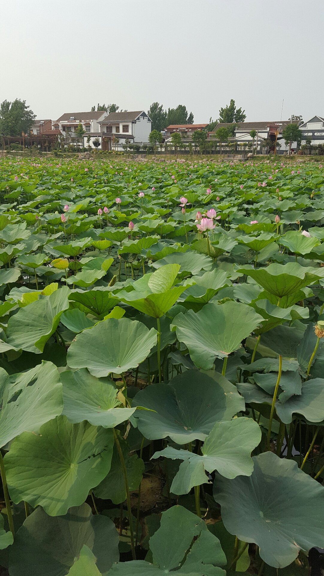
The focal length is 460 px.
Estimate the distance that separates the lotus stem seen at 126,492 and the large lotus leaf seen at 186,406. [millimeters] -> 488
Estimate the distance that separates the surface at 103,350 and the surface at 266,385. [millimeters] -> 869
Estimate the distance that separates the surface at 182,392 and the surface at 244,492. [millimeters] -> 560
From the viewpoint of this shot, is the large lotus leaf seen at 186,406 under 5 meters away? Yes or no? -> yes
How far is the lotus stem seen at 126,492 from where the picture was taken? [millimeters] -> 2086
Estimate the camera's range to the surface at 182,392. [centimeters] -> 234.9
